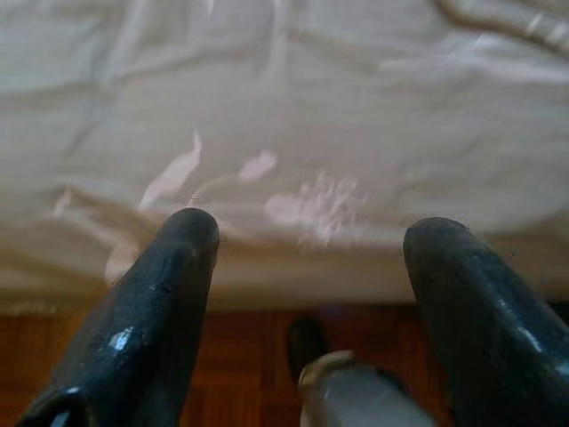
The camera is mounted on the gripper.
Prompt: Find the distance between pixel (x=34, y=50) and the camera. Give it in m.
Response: 0.279 metres.

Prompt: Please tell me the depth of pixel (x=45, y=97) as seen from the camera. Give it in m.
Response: 0.271 metres.

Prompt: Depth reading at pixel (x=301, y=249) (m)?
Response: 0.254 metres.

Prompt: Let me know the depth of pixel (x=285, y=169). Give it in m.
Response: 0.258 metres.

